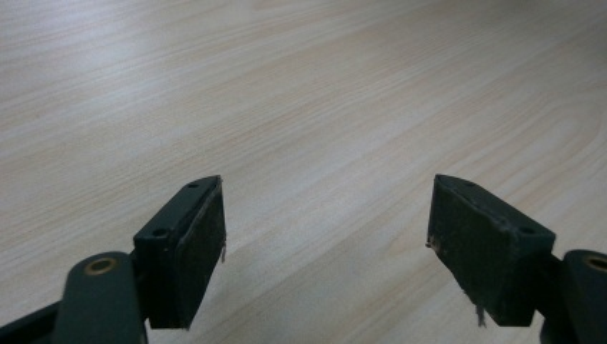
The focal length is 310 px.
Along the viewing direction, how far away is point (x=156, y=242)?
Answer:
6.3 cm
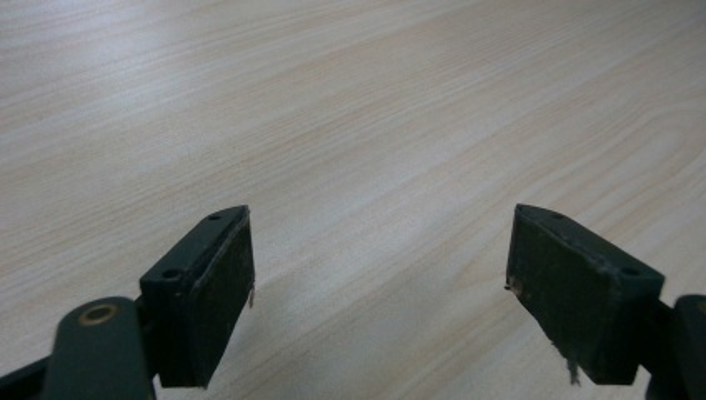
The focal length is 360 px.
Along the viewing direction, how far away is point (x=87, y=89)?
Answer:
15.3 cm
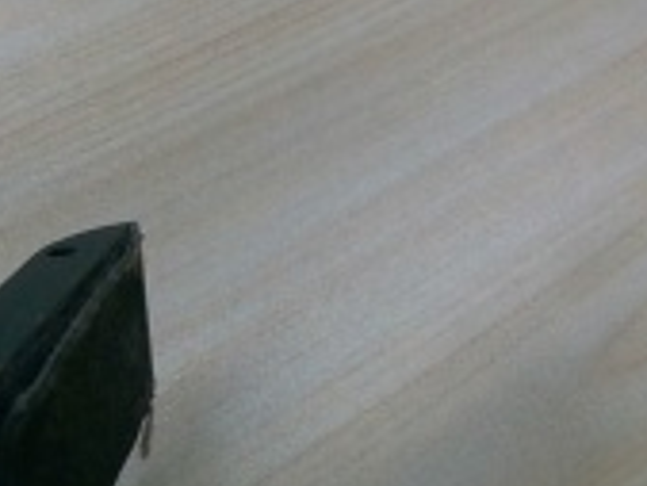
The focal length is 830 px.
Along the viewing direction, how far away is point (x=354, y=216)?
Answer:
13.4 cm
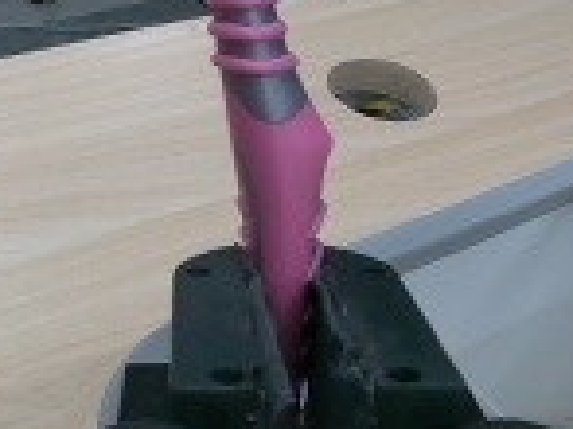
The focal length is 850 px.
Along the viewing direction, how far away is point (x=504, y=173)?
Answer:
36.1 cm
